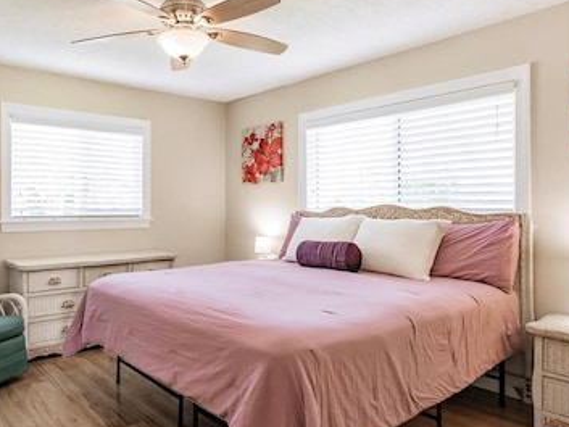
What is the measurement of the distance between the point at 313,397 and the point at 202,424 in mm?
1276

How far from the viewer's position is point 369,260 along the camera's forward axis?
347 cm

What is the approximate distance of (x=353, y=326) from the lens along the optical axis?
6.74ft

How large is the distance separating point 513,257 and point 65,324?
3.42m

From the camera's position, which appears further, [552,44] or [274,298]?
[552,44]

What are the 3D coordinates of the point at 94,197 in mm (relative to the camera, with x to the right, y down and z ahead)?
(-1912, -159, 4483)

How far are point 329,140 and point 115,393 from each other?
9.31 feet

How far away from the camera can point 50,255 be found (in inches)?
162

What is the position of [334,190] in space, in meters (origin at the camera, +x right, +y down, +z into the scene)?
(0.44, -0.21, 4.44)

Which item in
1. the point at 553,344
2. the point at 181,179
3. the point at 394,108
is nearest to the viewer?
the point at 553,344

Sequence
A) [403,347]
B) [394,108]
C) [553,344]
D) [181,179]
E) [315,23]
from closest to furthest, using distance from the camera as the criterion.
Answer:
[403,347], [553,344], [315,23], [394,108], [181,179]

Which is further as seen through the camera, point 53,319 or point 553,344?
point 53,319

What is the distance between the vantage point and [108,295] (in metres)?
2.82

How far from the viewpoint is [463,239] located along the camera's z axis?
334 centimetres

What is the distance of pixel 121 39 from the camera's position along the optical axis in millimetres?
3358

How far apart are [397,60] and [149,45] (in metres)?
2.00

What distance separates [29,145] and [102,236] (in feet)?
3.58

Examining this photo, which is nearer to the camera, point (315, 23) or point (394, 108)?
point (315, 23)

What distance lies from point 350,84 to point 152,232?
250cm

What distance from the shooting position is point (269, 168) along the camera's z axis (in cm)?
501

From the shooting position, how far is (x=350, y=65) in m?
4.25

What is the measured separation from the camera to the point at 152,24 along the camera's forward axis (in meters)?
3.12

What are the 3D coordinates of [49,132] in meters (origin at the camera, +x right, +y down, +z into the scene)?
(-2.21, -0.75, 4.15)
